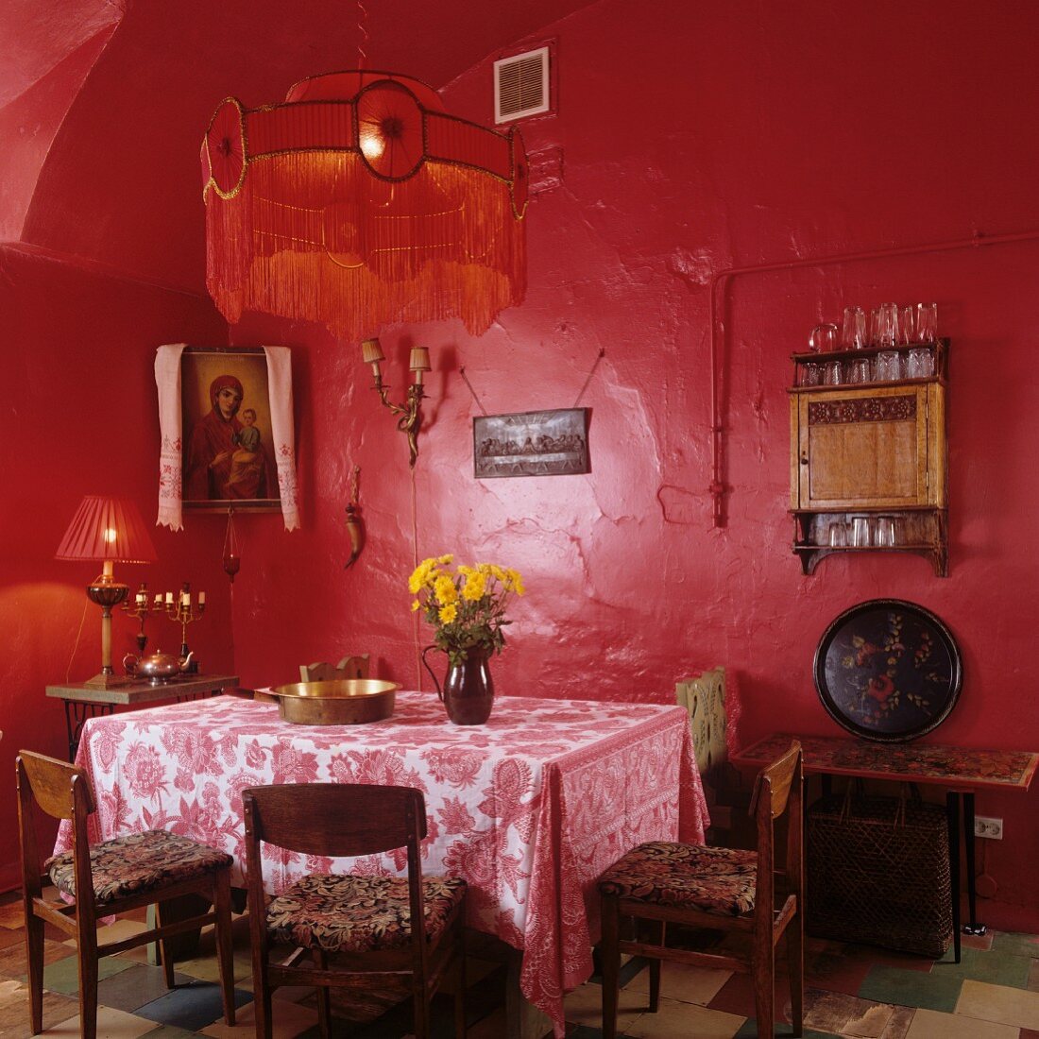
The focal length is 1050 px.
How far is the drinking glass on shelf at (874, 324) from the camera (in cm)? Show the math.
Endpoints: (874, 307), (873, 347)
Real size: about 14.5 cm
Size in pixels = sqrt((874 - 873)^2 + (347 - 307)^2) = 40 px
Depth = focal length * real size / size in pixels = 1050 * 14.5 / 40 = 380.6 cm
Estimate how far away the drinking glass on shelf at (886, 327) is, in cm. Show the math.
Endpoints: (886, 303), (886, 346)
Real size: about 15.9 cm
Size in pixels = 346 - 303 = 43 px
Depth = focal length * real size / size in pixels = 1050 * 15.9 / 43 = 388.3 cm
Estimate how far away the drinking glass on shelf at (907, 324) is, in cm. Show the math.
Endpoints: (906, 305), (908, 343)
Real size: about 13.9 cm
Size in pixels = sqrt((908 - 906)^2 + (343 - 305)^2) = 38 px
Depth = focal length * real size / size in pixels = 1050 * 13.9 / 38 = 384.1 cm
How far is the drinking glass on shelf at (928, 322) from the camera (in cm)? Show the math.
Endpoints: (926, 302), (926, 342)
Real size: about 14.3 cm
Size in pixels = 342 - 302 = 40 px
Depth = focal length * real size / size in pixels = 1050 * 14.3 / 40 = 375.4 cm
